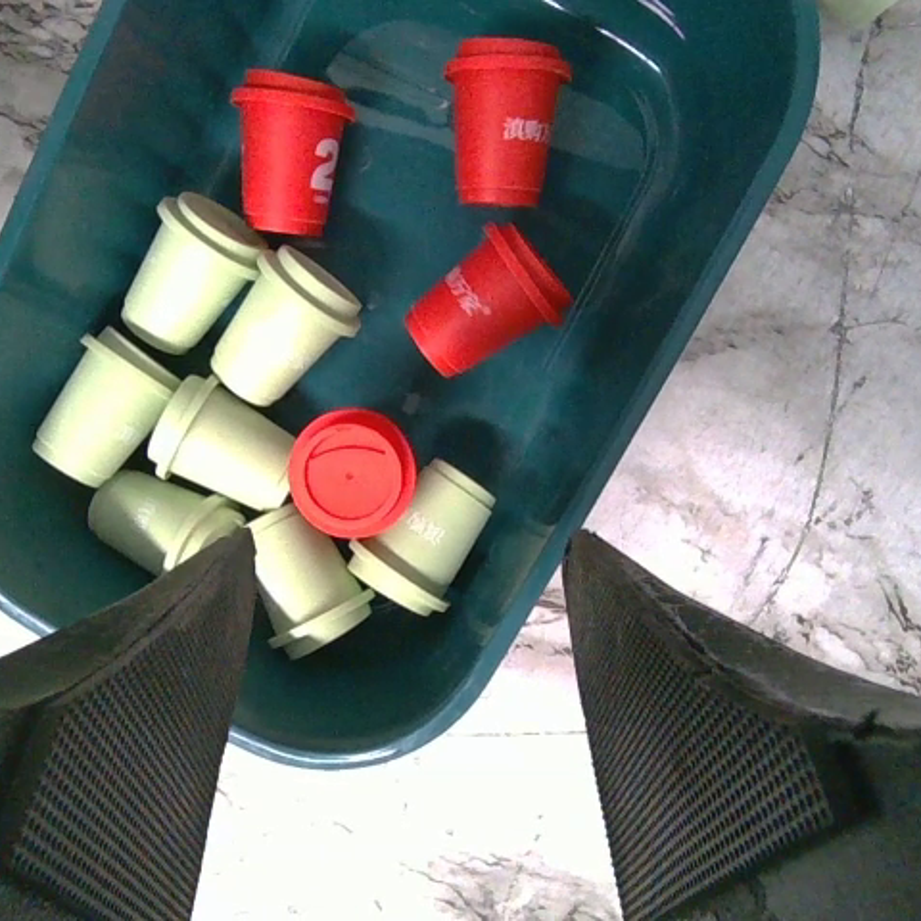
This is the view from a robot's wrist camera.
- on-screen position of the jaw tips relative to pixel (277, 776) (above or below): above
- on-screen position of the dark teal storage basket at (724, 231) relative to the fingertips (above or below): above
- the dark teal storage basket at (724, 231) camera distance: 179 millimetres
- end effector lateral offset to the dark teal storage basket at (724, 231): right by 78 millimetres
